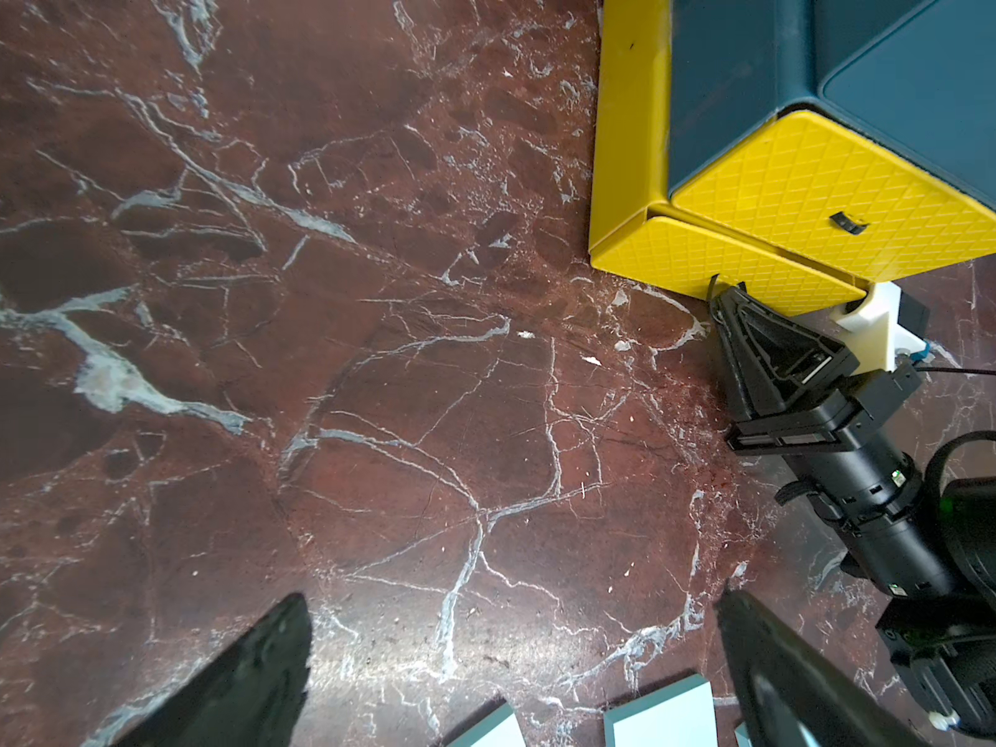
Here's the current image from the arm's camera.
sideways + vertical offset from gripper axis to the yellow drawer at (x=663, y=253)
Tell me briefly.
Translate 9.2 centimetres to the right and 3.3 centimetres up.
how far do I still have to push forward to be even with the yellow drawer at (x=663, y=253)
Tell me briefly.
Approx. 20.0 centimetres.
